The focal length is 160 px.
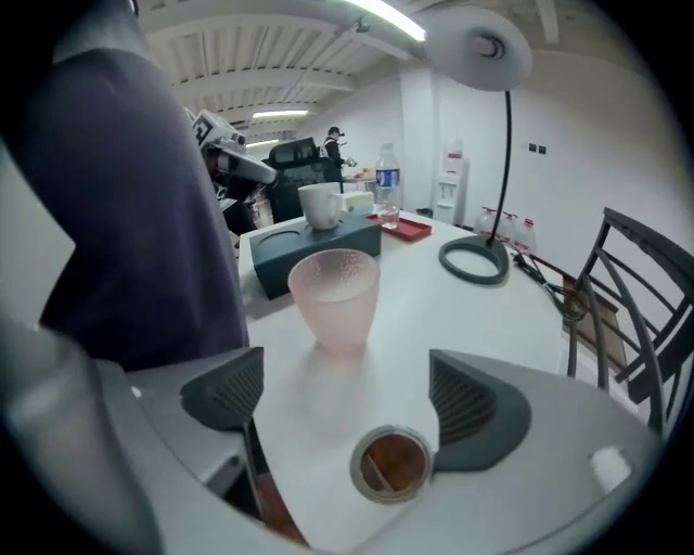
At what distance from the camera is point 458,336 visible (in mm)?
169

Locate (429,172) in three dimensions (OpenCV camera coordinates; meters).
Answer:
(1.307, -1.509, 2.106)

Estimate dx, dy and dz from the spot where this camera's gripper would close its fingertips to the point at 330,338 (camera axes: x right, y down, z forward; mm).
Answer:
(-7, 12, 45)

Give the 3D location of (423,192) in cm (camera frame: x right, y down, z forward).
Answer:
(128.0, -128.3, 234.2)

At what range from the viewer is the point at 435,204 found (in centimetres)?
204.9

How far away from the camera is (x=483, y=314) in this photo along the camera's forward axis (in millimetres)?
186

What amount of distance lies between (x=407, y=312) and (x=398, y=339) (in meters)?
0.05

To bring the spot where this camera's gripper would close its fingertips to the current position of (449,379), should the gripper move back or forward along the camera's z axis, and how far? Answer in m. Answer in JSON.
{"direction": "back", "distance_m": 0.050}

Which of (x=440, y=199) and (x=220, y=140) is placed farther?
(x=440, y=199)

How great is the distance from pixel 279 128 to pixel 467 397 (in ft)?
20.36

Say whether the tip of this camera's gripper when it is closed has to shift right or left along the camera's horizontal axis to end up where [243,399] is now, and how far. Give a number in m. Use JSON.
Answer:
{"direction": "left", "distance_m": 0.041}

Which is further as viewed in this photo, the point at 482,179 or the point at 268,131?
the point at 268,131

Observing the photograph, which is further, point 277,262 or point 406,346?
point 277,262

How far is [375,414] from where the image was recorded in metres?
0.12

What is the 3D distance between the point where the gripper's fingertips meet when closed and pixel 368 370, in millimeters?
76

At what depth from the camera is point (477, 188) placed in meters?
1.72

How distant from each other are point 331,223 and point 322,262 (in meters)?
0.16

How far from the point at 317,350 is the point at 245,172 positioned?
0.28 meters

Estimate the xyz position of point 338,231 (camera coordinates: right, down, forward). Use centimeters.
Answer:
(-1.0, -7.3, 29.1)

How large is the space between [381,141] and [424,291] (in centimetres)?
345.7

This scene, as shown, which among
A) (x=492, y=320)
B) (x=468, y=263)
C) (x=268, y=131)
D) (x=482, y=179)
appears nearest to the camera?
(x=492, y=320)

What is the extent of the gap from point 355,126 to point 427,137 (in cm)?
176.9

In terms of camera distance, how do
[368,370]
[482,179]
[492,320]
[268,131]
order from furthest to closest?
[268,131], [482,179], [492,320], [368,370]

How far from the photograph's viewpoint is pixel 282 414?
0.392 ft

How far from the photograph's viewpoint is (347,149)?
10.691ft

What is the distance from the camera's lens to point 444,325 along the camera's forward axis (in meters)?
0.19

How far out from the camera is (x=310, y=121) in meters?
3.67
